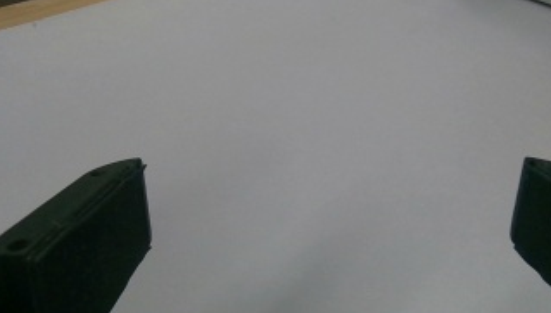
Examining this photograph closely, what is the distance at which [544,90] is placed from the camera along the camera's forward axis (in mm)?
259

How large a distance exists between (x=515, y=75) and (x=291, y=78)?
0.169m

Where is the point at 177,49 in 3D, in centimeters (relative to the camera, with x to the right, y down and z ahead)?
(-7.7, -8.4, 29.4)

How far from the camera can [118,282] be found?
0.079 meters

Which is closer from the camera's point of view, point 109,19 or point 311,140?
point 311,140

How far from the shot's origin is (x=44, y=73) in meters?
0.272

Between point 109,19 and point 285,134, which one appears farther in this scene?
point 109,19

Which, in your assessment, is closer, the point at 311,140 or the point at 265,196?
the point at 265,196

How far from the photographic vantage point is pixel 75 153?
21.9 centimetres

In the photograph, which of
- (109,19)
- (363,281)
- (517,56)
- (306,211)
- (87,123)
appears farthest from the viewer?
(109,19)

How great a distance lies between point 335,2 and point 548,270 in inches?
12.60

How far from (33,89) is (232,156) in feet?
0.503

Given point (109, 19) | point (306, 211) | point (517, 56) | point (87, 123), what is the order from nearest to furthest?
point (306, 211)
point (87, 123)
point (517, 56)
point (109, 19)

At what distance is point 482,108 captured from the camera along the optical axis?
0.808 ft

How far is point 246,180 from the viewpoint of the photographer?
0.204m

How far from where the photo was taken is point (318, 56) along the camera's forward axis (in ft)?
0.945

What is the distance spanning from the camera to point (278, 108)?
246 mm

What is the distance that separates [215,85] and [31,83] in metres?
0.126

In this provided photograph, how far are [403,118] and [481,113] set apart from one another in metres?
0.054

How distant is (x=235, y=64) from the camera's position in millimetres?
279

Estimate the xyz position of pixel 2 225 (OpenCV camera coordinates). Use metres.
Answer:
(-0.132, 0.033, 0.186)

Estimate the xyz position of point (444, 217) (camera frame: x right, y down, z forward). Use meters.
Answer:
(0.086, 0.031, 0.188)

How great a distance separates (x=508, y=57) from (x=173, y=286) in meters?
0.293
